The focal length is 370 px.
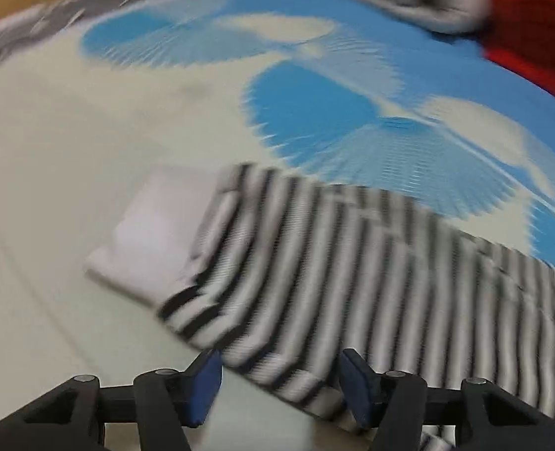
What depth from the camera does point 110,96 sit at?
0.250m

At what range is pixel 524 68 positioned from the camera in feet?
1.571

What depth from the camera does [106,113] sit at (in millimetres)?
235

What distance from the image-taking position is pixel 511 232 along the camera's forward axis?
0.721 feet

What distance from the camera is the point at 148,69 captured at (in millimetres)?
278

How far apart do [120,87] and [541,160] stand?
38.5cm

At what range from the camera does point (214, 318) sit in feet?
0.488

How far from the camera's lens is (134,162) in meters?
0.207

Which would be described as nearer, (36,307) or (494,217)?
(36,307)

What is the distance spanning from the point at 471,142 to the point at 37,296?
0.326 meters

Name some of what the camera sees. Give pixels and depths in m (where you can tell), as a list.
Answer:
- blue-and-cream patterned bed cover (318, 105): 0.268 m
- black-and-white striped knit garment (392, 294)

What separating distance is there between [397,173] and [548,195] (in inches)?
6.21

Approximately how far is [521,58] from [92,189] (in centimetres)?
69.2

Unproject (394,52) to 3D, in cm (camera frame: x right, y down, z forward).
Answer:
(12.8, -19.5, 36.2)

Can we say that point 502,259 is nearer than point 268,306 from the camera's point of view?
No

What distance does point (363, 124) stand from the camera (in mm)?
261

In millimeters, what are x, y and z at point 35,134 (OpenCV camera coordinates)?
(-172, -70, 217)

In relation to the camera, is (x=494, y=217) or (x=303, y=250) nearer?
(x=303, y=250)
